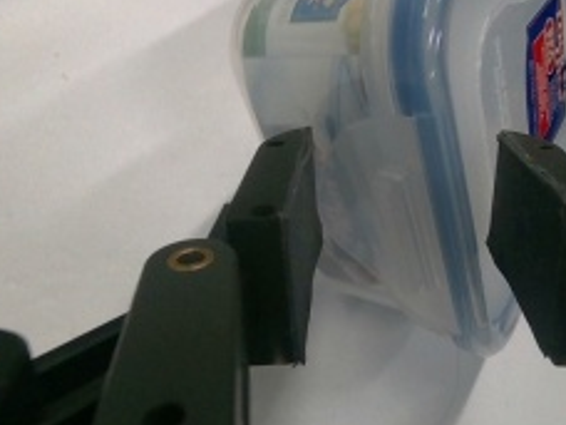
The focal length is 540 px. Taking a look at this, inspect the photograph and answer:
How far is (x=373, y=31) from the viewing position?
89 mm

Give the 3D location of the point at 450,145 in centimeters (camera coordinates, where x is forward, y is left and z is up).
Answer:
(9.1, -3.0, 1.2)

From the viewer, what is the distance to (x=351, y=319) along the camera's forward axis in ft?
0.484

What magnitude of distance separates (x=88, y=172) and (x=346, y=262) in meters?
0.071

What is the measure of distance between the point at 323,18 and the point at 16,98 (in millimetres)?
93

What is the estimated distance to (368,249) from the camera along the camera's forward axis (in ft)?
0.385

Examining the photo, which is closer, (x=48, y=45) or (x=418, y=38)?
(x=418, y=38)

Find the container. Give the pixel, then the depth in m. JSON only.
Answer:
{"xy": [428, 78], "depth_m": 0.086}

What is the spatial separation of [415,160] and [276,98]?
0.039m

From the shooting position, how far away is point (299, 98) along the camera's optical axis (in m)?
0.111

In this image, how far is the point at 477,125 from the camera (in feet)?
0.329

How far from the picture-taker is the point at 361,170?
0.342 ft

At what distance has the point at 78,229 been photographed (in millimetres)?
139

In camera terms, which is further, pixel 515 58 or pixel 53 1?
pixel 53 1

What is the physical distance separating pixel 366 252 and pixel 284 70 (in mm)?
43

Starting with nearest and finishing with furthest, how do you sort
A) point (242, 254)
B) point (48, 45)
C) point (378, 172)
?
point (242, 254) → point (378, 172) → point (48, 45)

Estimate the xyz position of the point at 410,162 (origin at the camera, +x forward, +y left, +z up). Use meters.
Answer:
(0.094, -0.023, 0.009)

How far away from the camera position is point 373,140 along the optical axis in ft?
0.323
